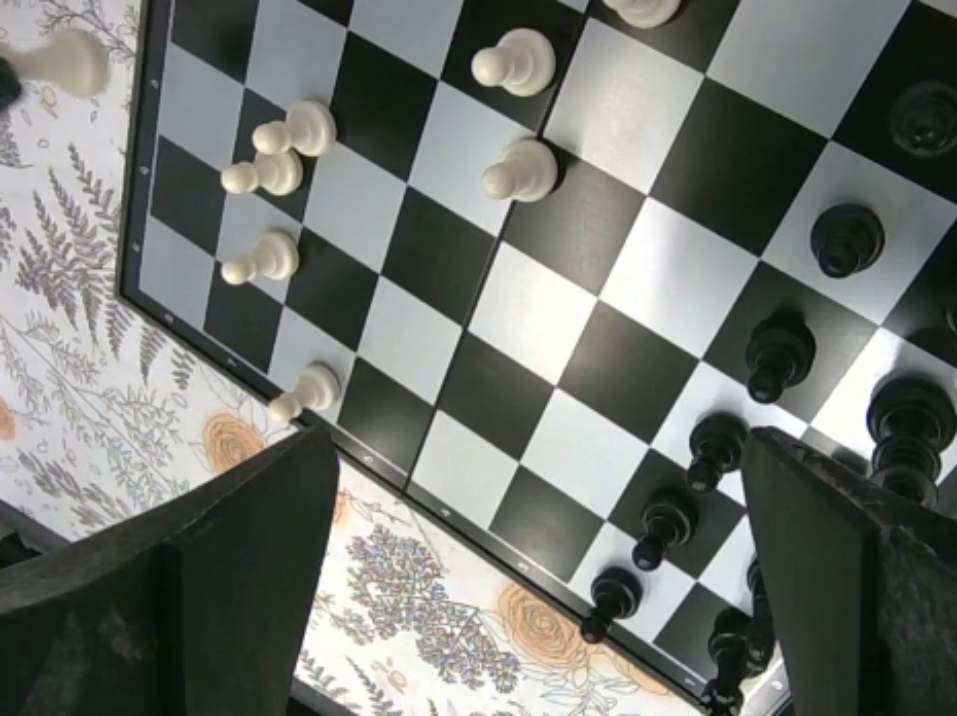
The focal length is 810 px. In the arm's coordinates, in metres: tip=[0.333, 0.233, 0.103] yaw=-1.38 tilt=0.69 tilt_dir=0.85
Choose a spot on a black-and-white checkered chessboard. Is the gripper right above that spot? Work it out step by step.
Black-and-white checkered chessboard: at (527, 354)
Spot straight below the gripper: (666, 331)
Gap right in the image ≈ -0.042 m
Gap up in the image ≈ -0.013 m
Image right, in the arm's axes = (cos(yaw), sin(yaw)) = (cos(-1.38), sin(-1.38)) = (0.190, -0.982)
Image up, in the arm's axes = (-sin(yaw), cos(yaw)) = (0.982, 0.190)
Move = gap right × image right + gap up × image up = -0.042 × (0.190, -0.982) + (-0.013) × (0.982, 0.190) = (-0.021, 0.039) m
Goal = tip + move = (0.333, 0.233) + (-0.021, 0.039) = (0.312, 0.272) m
Distance to move = √((-0.021)² + 0.039²) = 0.044 m
Lined up (within 0.02 m)? 0.044 ≥ 0.02, so no
